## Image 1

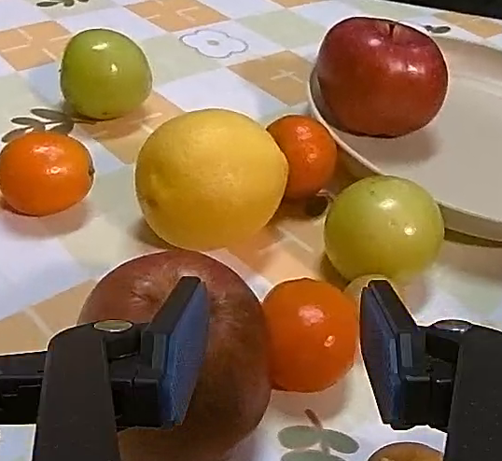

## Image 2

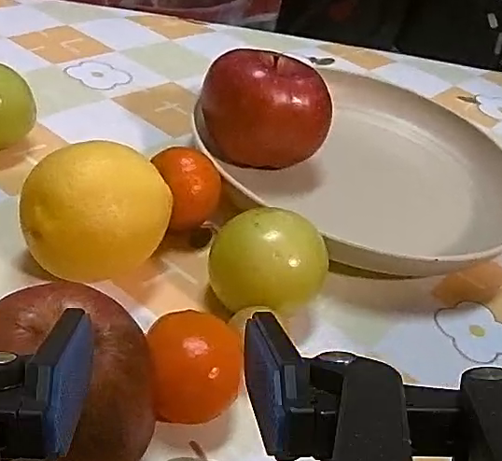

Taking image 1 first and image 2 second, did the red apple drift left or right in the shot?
Left.
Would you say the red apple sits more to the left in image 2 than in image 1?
Yes.
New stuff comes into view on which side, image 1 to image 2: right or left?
Right.
